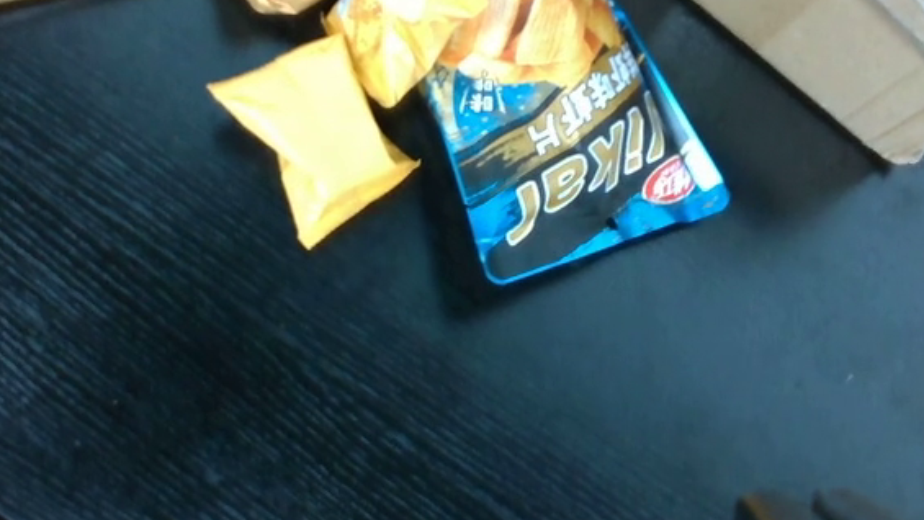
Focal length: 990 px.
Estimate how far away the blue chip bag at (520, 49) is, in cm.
51.9
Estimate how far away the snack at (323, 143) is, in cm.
47.8
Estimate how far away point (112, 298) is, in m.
0.47
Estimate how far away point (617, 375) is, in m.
0.51
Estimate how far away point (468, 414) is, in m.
0.49
